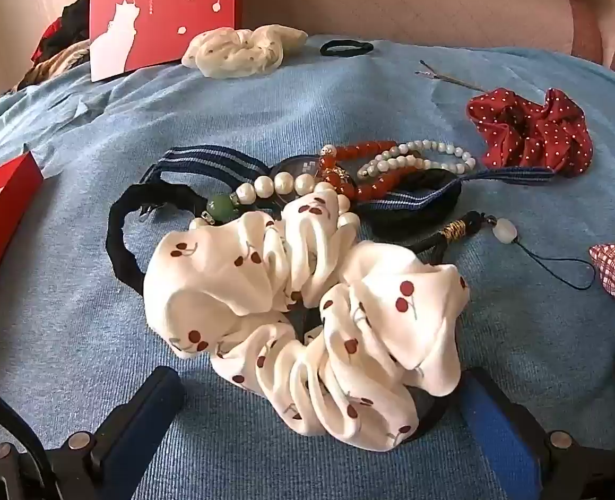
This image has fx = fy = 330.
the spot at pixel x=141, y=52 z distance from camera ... 345 millimeters
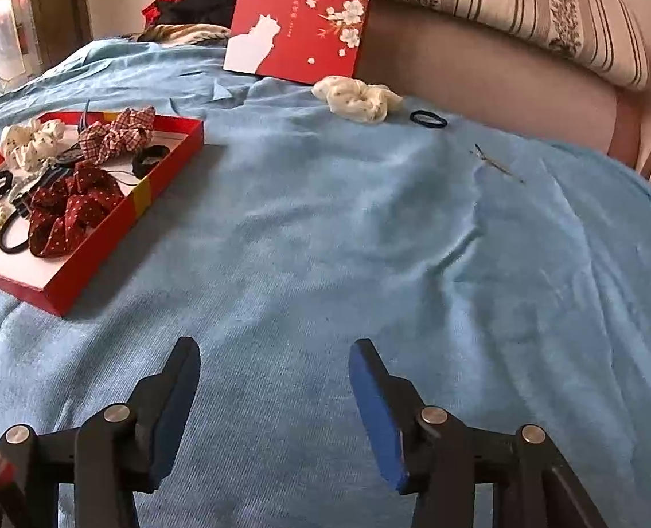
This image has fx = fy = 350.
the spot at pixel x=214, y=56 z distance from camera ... 583 millimeters
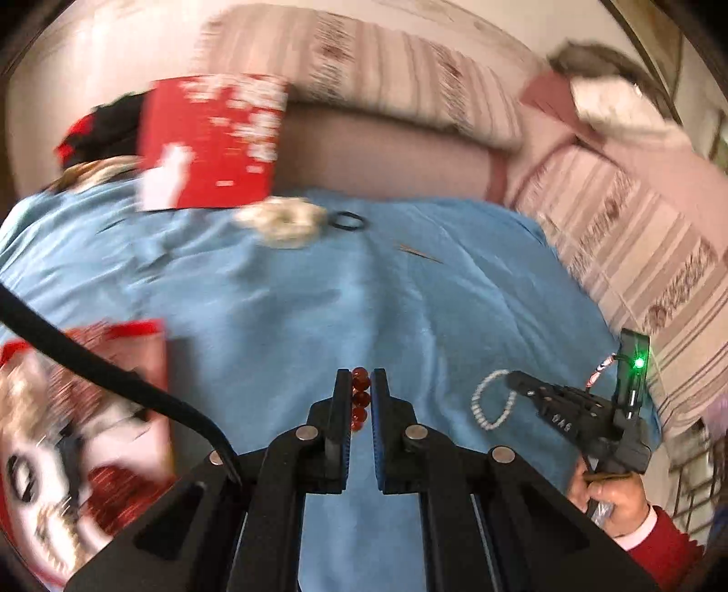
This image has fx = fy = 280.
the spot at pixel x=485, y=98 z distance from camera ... 483 millimeters
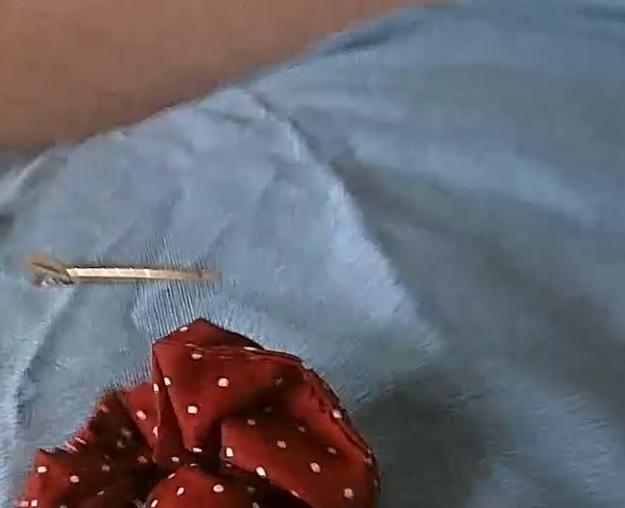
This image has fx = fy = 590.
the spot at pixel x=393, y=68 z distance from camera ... 345 millimeters
